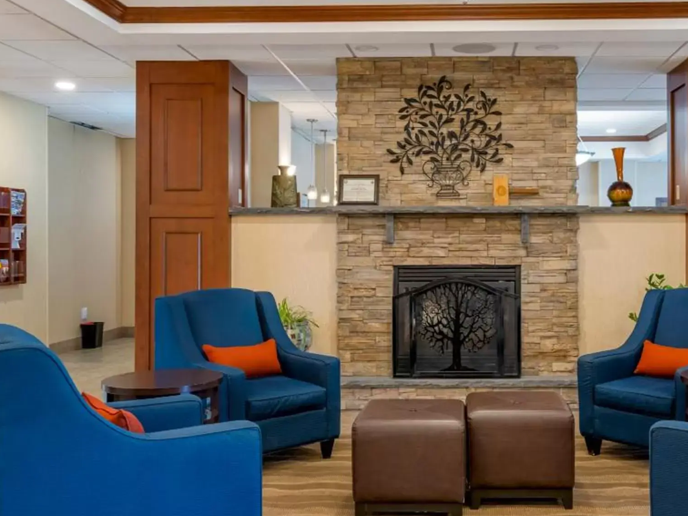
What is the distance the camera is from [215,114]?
20.8 feet

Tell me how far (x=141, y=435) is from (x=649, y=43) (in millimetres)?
4386

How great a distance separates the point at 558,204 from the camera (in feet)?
19.9

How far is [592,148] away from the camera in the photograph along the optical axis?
12.3m

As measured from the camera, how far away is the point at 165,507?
2717mm

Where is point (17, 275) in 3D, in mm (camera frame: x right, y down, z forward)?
(-3056, 158, 8004)

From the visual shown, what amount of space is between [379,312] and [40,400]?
3933mm

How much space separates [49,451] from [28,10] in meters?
3.40

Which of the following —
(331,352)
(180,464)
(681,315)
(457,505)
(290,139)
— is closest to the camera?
(180,464)

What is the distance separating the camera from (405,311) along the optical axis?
20.3 ft

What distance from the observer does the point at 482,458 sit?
3.53 m

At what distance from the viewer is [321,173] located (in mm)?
12639

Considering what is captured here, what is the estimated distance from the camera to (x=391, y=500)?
3.41 m

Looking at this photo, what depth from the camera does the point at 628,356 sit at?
14.7 ft

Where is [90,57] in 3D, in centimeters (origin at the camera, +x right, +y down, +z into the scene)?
(-191, -154, 632)

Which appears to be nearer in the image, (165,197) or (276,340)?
(276,340)

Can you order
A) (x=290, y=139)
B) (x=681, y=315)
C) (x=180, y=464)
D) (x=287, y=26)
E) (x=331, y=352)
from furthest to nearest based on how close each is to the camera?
(x=290, y=139), (x=331, y=352), (x=287, y=26), (x=681, y=315), (x=180, y=464)

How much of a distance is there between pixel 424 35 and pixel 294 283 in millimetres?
2260

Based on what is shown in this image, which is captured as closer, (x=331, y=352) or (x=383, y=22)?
(x=383, y=22)

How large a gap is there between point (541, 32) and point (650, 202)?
28.7ft

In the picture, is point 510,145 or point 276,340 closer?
point 276,340

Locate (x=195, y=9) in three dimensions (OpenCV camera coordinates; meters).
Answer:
(-0.98, -1.67, 5.44)

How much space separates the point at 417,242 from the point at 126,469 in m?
3.85
